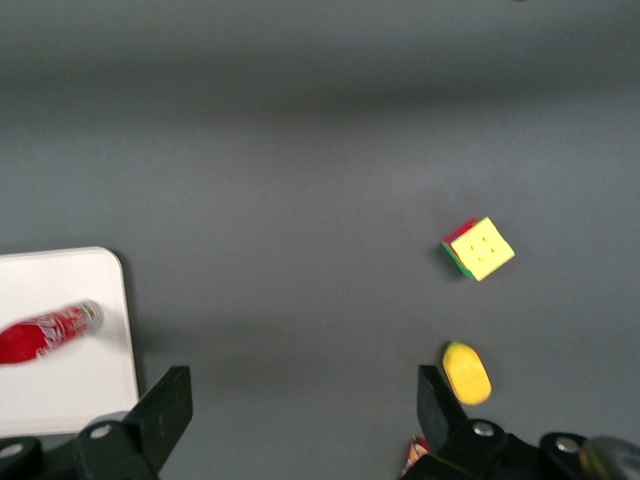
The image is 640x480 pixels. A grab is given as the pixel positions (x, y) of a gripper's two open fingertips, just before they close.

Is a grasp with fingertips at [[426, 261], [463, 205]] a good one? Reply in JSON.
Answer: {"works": false, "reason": "slips"}

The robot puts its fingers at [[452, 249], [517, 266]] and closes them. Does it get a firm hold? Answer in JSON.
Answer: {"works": false, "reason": "finger_hits_object"}

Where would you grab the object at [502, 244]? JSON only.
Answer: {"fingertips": [[449, 224], [500, 268]]}

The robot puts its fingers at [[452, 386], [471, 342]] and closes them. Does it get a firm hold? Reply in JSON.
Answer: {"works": true}

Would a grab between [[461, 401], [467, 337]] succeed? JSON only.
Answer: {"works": true}

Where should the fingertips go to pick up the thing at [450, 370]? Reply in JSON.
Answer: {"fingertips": [[440, 378], [485, 361]]}

